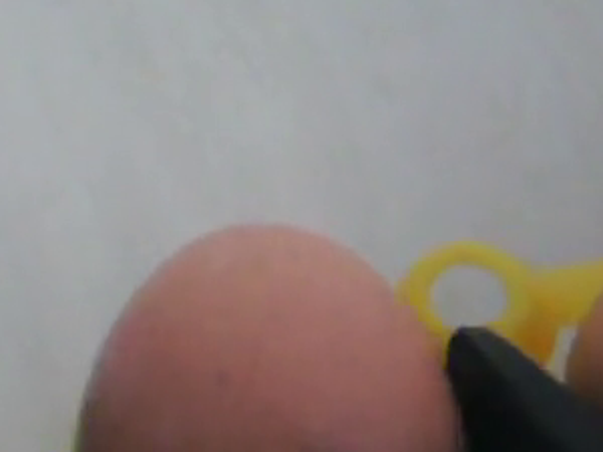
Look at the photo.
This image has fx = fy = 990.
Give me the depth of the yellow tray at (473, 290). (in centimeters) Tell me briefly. The range from the camera to the yellow tray at (473, 290) is 18.0 centimeters.
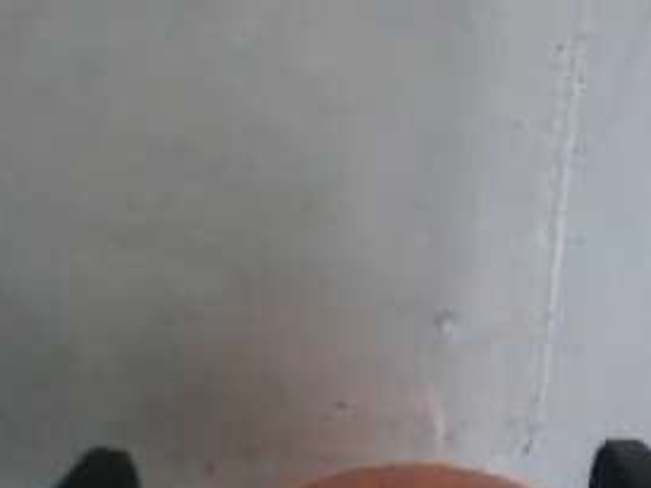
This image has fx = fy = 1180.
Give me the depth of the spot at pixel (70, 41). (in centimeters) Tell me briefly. The range from the camera to the spot at pixel (70, 41) is 11.6 centimeters.
